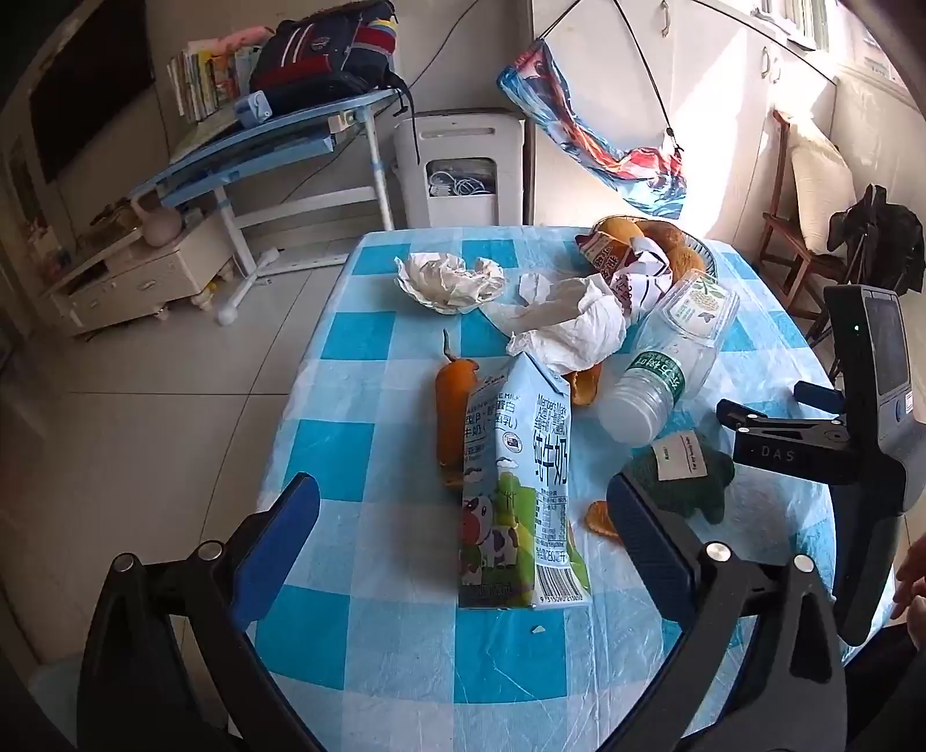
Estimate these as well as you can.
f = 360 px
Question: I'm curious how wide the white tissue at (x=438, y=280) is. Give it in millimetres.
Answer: 89 mm

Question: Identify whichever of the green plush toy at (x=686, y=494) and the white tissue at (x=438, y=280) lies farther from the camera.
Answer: the white tissue

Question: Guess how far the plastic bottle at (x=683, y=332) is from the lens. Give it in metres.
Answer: 0.192 m

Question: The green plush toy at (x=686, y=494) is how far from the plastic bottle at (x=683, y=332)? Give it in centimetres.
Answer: 9.9 cm

